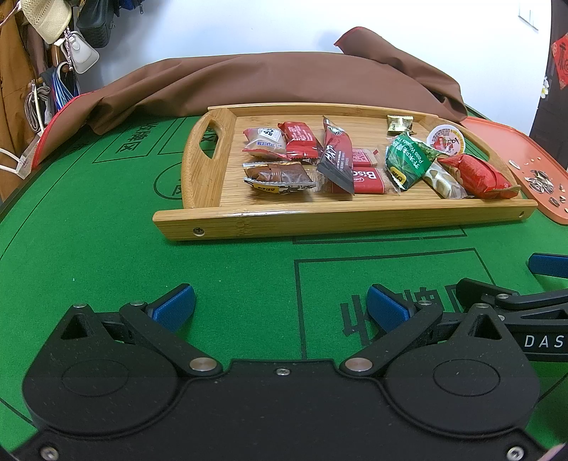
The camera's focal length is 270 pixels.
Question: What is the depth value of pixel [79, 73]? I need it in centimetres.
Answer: 47.3

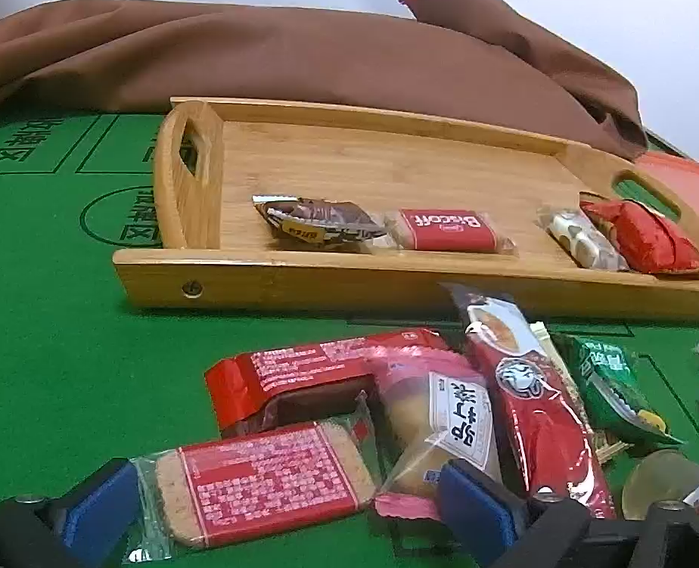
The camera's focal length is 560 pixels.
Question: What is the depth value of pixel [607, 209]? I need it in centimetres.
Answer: 32.5

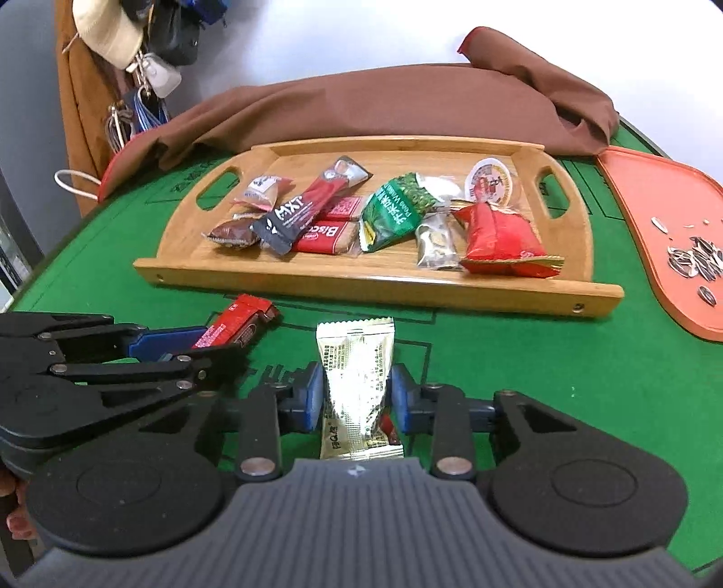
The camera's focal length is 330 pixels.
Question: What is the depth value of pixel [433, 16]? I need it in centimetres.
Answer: 65.5

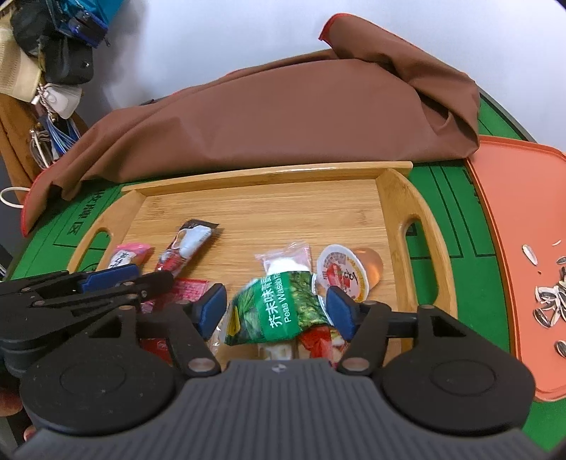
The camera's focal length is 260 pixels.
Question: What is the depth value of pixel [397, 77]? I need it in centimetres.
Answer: 35.6

